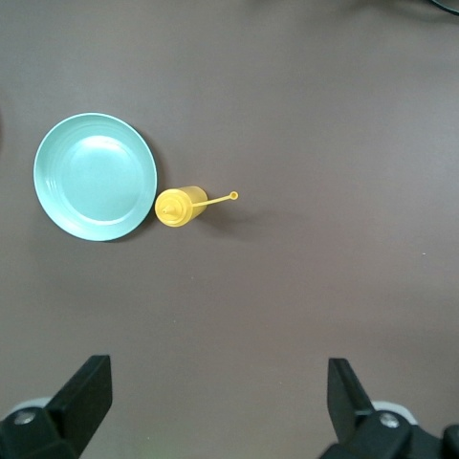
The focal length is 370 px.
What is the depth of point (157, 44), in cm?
56.9
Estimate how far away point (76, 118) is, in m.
0.57
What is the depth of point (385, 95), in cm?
56.3
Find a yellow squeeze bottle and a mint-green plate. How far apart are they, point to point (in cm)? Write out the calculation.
Yellow squeeze bottle: pixel (180, 206), depth ≈ 45.2 cm
Mint-green plate: pixel (95, 166), depth ≈ 59.5 cm
Gap across the image ≈ 17.9 cm
Depth gap = 59.5 - 45.2 = 14.3 cm
Distance = √(gap across the image² + depth gap²) = √(17.9² + 14.3²) = 22.9 cm
